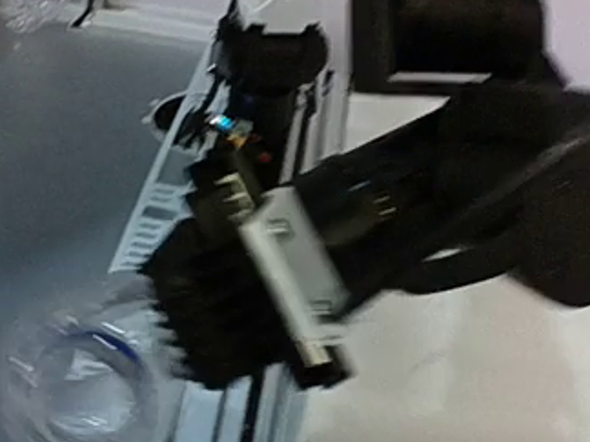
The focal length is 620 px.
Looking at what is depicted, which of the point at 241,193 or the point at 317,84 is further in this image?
the point at 317,84

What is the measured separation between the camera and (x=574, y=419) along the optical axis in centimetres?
45.5

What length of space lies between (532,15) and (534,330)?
351mm

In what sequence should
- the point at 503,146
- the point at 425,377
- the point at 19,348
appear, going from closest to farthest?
the point at 503,146
the point at 19,348
the point at 425,377

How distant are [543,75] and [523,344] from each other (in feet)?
1.047

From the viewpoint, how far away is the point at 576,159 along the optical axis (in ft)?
0.569

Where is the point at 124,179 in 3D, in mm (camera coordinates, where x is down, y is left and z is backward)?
(-38, 156, -554)

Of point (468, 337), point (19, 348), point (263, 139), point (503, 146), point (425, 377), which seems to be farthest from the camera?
point (263, 139)

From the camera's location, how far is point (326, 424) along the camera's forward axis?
424mm

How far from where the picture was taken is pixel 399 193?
0.771 ft

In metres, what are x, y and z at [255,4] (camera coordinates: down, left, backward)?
(-0.174, 0.031, -0.478)

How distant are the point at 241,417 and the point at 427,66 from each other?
0.284 m

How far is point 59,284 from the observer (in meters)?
0.465

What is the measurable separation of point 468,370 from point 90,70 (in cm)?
50.6

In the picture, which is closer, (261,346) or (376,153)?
(261,346)

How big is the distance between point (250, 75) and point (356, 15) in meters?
0.285

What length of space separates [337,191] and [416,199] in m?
0.030

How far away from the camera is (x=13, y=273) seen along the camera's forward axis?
463 mm

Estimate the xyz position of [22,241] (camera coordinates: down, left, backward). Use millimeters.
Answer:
(17, 228, -486)

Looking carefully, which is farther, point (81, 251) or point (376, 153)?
point (81, 251)

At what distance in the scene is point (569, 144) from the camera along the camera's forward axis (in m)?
0.170

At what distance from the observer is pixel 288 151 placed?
605mm

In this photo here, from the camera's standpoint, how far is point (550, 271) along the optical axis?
181 mm
